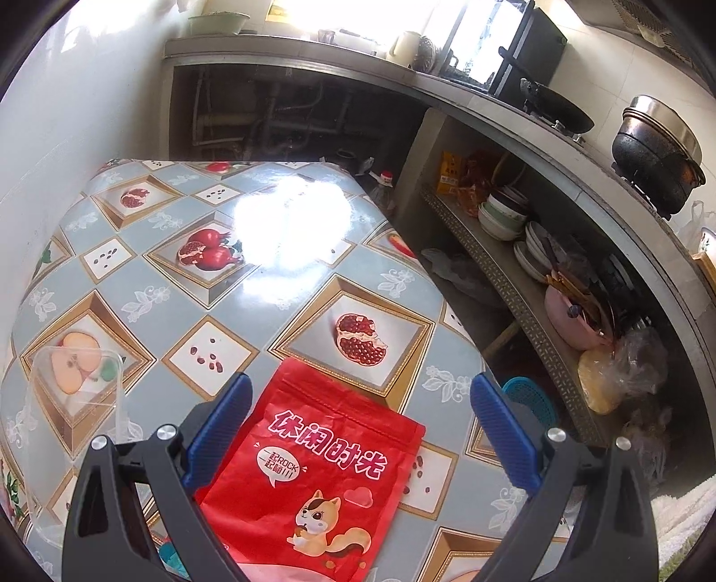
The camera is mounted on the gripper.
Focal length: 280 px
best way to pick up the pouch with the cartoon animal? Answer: Pinch an edge gently, don't crush it.
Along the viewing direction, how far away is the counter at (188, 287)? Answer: 251mm
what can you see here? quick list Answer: A red pouch, a clear plastic container, a frying pan, a metal-topped pot, stacked bowls and some plastic bags.
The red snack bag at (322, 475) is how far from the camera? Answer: 176mm
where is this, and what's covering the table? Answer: It's a kitchen, and the table has a shiny blue-grey cover printed with fruit and framed diamond shapes.
